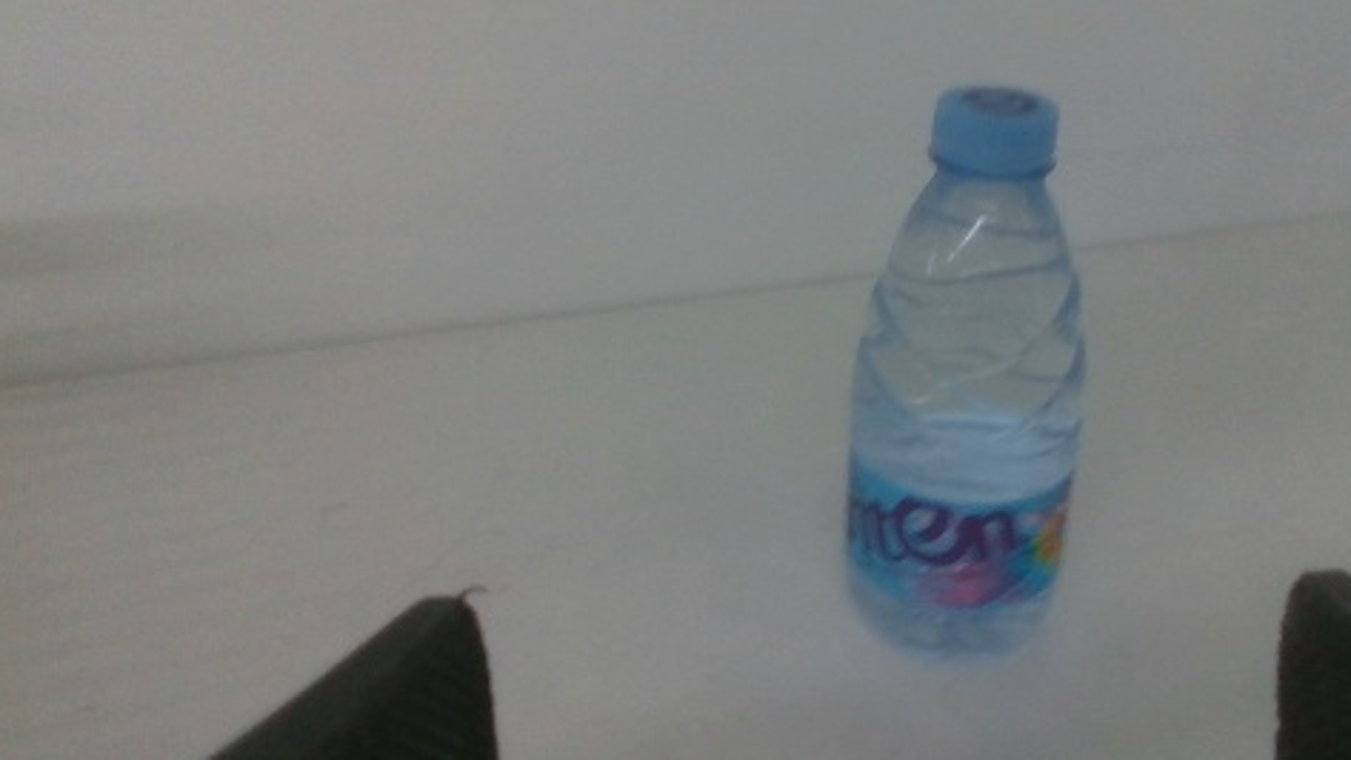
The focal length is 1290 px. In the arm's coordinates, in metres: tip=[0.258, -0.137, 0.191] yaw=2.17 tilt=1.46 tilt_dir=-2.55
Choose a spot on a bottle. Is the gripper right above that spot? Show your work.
Bottle: pixel (969, 364)
Going straight down, the gripper lands: below the picture
Offset right in the picture ~ 0.035 m
Offset up in the picture ~ 0.197 m
Picture right, in the arm's axes = (cos(yaw), sin(yaw)) = (cos(2.17), sin(2.17)) = (-0.564, 0.826)
Picture up, in the arm's axes = (-sin(yaw), cos(yaw)) = (-0.826, -0.564)
Move = offset right * picture right + offset up * picture up = 0.035 * (-0.564, 0.826) + 0.197 * (-0.826, -0.564) = (-0.182, -0.082) m
New position = tip + move = (0.258, -0.137) + (-0.182, -0.082) = (0.076, -0.219) m
Distance to move = sqrt((-0.182)**2 + (-0.082)**2) = 0.200 m
Lined up (within 0.02 m)? 0.200 >= 0.02, so no
